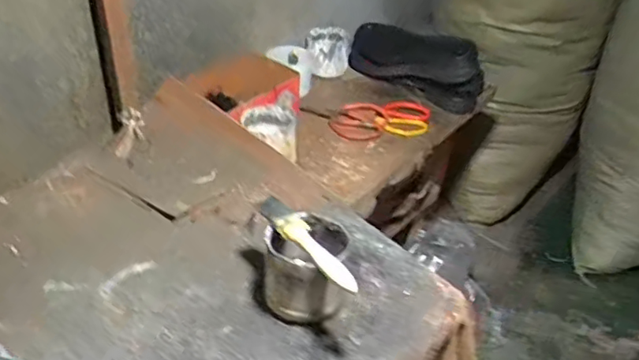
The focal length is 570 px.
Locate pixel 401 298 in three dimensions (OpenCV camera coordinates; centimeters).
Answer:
(9.7, 13.9, 67.3)

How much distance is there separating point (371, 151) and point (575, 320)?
74.9cm

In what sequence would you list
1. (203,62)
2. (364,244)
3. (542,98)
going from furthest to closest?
(542,98) > (203,62) > (364,244)

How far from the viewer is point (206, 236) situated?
736 mm

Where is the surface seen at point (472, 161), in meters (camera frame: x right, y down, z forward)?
(0.426, -0.051, 1.591)

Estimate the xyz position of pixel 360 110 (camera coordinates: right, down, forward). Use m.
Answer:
(0.078, -0.135, 1.105)

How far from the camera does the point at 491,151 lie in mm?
1578

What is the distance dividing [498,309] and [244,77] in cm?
82.9

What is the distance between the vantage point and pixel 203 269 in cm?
69.2

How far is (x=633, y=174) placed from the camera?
1.437 m

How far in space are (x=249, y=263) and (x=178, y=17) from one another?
0.472 metres

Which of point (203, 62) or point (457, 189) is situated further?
point (457, 189)

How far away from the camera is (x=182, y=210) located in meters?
0.772

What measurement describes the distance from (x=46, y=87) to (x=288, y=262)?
1.503ft

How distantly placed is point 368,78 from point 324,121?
0.795ft

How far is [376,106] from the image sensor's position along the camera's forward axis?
3.643 ft

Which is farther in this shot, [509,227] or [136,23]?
[509,227]

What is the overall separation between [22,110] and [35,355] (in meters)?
0.351

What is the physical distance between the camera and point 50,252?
707 mm

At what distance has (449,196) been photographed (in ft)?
5.316

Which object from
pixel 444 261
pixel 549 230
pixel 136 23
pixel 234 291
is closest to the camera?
pixel 234 291

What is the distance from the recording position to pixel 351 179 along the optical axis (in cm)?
94.2
